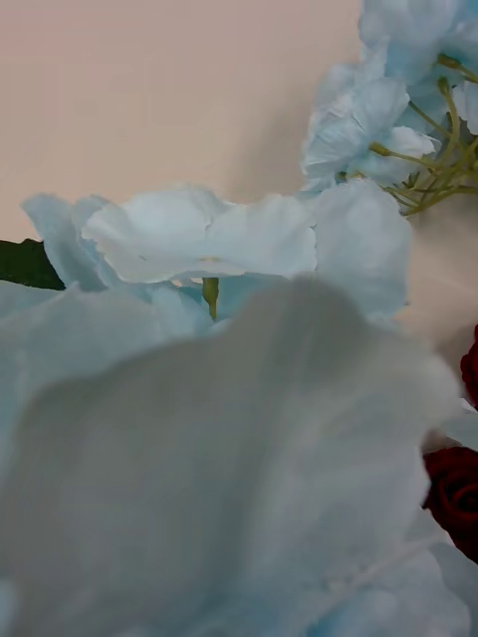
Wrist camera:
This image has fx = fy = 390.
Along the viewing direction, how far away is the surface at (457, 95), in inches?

Maybe 6.4 inches.

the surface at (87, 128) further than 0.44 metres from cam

No.

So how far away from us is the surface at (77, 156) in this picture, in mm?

226 millimetres or so.

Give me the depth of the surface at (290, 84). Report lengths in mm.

222 millimetres or so.

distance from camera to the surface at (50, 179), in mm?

About 227 millimetres from the camera.

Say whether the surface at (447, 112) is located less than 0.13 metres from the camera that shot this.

No.

